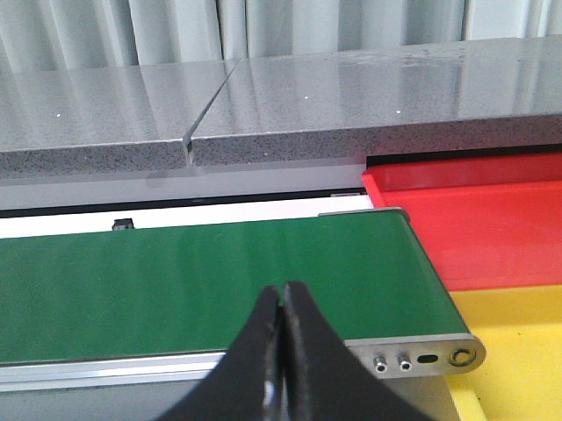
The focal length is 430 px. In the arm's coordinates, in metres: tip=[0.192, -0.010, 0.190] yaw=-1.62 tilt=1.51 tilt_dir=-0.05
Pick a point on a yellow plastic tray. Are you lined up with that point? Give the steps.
Yellow plastic tray: pixel (515, 386)
Going straight down, the gripper lands: below the image
Offset right in the image ≈ 0.145 m
Offset up in the image ≈ 0.123 m
Image right, in the arm's axes = (cos(yaw), sin(yaw)) = (cos(-1.62), sin(-1.62)) = (-0.049, -0.999)
Image up, in the arm's axes = (-sin(yaw), cos(yaw)) = (0.999, -0.049)
Move = offset right * image right + offset up * image up = 0.145 * (-0.049, -0.999) + 0.123 * (0.999, -0.049) = (0.116, -0.151) m
New position = tip + move = (0.192, -0.010) + (0.116, -0.151) = (0.308, -0.161) m
Distance to move = sqrt(0.116^2 + (-0.151)^2) = 0.190 m
Lined up (within 0.02 m)? 0.190 >= 0.02, so no
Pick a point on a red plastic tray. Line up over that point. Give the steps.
Red plastic tray: pixel (486, 214)
Going straight down, the gripper lands: below the image
Offset right in the image ≈ 0.221 m
Offset up in the image ≈ 0.352 m
Image right, in the arm's axes = (cos(yaw), sin(yaw)) = (cos(-1.62), sin(-1.62)) = (-0.049, -0.999)
Image up, in the arm's axes = (-sin(yaw), cos(yaw)) = (0.999, -0.049)
Move = offset right * image right + offset up * image up = 0.221 * (-0.049, -0.999) + 0.352 * (0.999, -0.049) = (0.341, -0.238) m
New position = tip + move = (0.192, -0.010) + (0.341, -0.238) = (0.533, -0.248) m
Distance to move = sqrt(0.341^2 + (-0.238)^2) = 0.416 m
Already lined up (within 0.02 m)? 0.416 >= 0.02, so no
